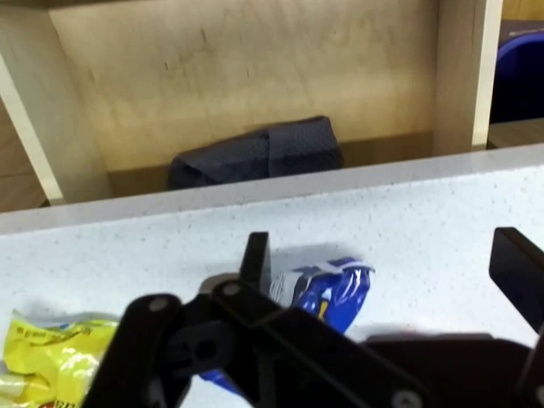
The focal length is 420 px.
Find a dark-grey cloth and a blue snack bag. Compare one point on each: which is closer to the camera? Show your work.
Dark-grey cloth: at (288, 149), depth ≈ 38.9 cm
Blue snack bag: at (326, 288), depth ≈ 29.6 cm
Depths: 29.6 < 38.9
Closer to the camera: blue snack bag
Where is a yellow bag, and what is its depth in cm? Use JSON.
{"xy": [54, 353], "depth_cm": 29.2}
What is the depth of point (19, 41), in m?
0.32
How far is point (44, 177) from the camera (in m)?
0.34
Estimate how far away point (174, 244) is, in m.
0.29
